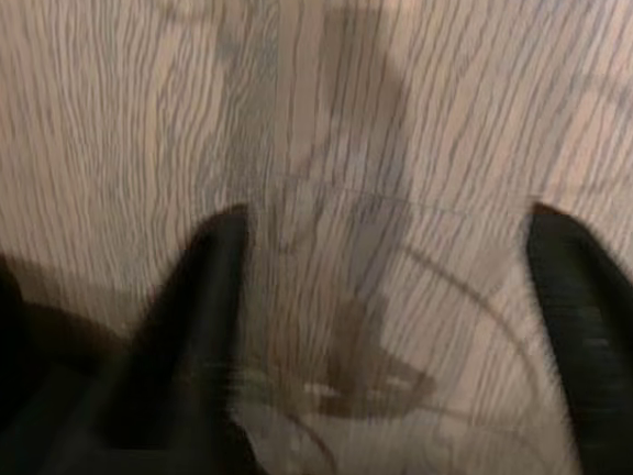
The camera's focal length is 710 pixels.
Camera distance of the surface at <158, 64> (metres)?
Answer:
Close to 0.383 metres.
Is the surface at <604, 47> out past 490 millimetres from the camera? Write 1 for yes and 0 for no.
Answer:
0
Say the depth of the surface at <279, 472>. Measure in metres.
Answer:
It's 0.627 metres away.
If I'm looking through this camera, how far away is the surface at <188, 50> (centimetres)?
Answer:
Roughly 37.3 centimetres from the viewpoint.
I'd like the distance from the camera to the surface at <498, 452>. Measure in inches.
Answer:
The camera is 21.4 inches from the surface at <498, 452>.
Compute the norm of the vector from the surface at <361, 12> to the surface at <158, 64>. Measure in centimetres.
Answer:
Somewhere around 11.5 centimetres.
